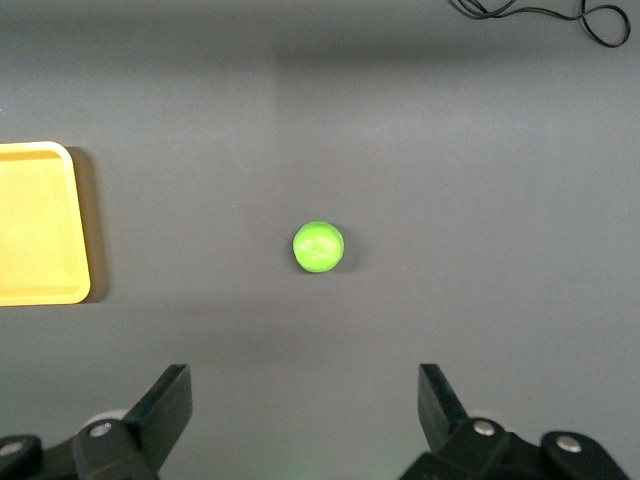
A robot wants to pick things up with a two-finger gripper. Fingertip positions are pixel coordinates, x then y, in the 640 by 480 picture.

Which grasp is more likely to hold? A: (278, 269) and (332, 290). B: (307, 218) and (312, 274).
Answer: B

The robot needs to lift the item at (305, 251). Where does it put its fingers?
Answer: [[291, 235], [345, 256]]

